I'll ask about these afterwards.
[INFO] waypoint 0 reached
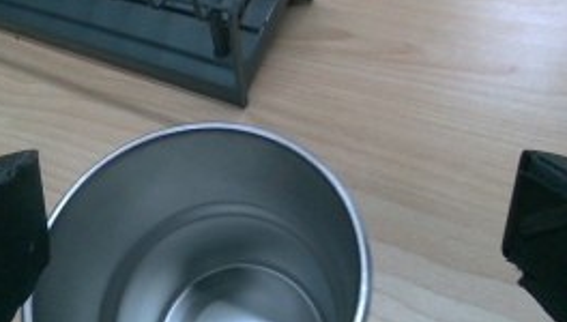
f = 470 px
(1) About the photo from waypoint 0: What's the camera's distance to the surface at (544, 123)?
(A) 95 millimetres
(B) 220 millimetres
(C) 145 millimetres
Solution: (B)
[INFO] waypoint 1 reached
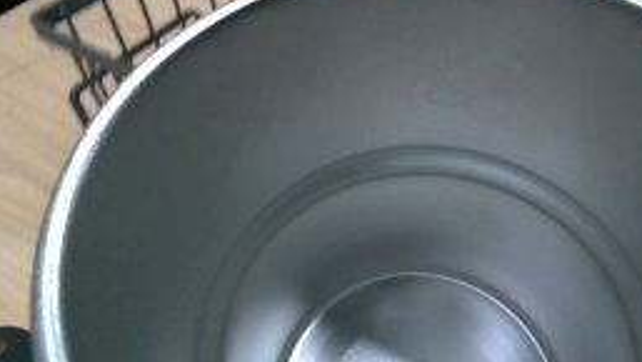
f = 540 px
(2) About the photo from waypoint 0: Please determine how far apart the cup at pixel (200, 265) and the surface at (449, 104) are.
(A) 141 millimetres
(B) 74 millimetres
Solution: (A)
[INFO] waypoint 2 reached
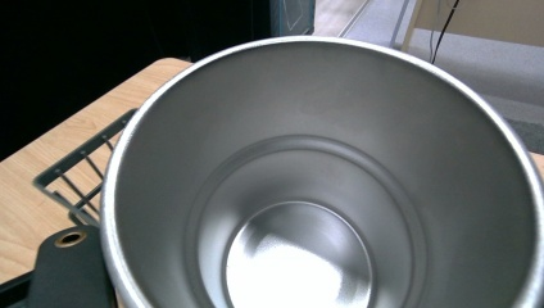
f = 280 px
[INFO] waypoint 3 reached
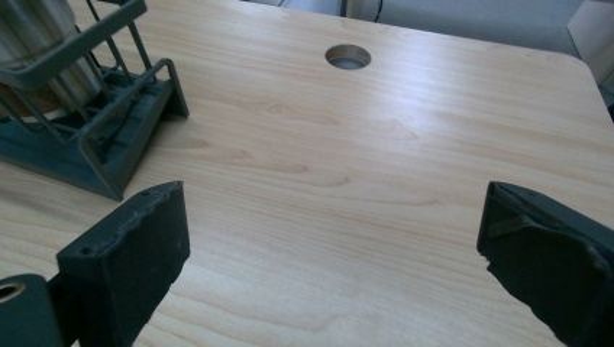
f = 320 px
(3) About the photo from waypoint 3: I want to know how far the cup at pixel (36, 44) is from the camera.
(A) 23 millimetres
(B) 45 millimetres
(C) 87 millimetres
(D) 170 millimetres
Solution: (D)
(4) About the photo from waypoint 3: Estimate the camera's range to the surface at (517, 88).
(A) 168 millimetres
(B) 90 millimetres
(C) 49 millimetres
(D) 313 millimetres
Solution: (D)
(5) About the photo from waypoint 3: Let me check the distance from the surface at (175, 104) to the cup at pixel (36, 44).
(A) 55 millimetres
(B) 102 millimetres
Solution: (B)
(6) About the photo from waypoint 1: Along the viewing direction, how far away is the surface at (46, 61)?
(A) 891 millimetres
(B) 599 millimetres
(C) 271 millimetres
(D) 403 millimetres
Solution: (D)
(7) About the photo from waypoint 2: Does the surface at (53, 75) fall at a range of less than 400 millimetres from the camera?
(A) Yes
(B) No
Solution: (B)
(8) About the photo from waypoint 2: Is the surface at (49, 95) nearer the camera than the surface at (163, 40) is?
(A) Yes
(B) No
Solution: (A)
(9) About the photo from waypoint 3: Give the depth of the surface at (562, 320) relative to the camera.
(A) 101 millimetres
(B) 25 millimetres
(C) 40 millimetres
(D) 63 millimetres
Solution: (D)
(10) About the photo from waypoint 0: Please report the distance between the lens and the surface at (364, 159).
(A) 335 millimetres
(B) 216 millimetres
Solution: (B)
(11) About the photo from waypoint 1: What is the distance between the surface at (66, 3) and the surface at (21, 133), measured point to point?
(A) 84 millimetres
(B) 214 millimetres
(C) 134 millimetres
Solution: (C)
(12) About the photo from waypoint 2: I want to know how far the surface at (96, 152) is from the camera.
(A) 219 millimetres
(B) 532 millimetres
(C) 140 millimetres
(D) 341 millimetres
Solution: (D)
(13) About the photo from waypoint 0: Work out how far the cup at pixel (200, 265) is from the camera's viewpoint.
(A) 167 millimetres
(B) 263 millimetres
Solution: (A)
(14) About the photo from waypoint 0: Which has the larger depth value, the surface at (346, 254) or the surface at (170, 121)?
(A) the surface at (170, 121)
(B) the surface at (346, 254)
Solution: (A)
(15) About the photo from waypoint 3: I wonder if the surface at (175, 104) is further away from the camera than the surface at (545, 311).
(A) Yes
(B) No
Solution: (A)
